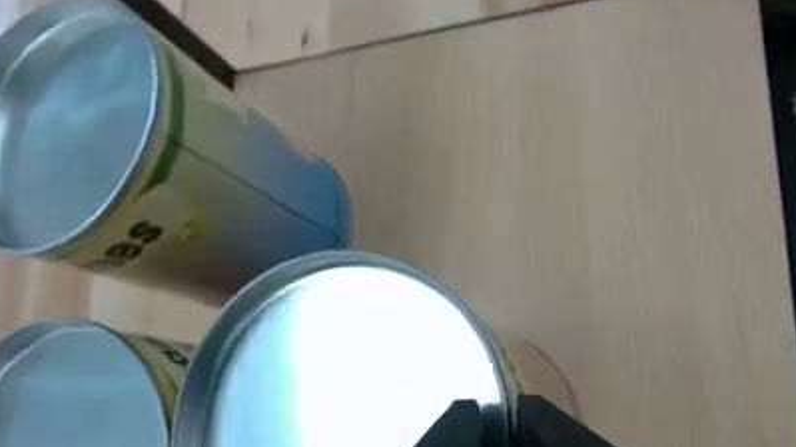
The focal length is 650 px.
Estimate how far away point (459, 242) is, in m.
0.219
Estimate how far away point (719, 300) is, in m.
0.188
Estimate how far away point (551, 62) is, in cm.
22.1
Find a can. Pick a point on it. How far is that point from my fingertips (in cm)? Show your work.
Where the fingertips would meet: at (495, 426), depth ≈ 11.0 cm
Can: at (130, 178), depth ≈ 14.4 cm
Ahead = object depth - fingertip depth = 14.4 - 11.0 = 3.4 cm
Right of the fingertips ≈ -7.8 cm
Down from the fingertips ≈ -4.9 cm
Total distance = sqrt(ahead^2 + right^2 + down^2) = sqrt(3.4^2 + (-7.8)^2 + (-4.9)^2) = 9.8 cm
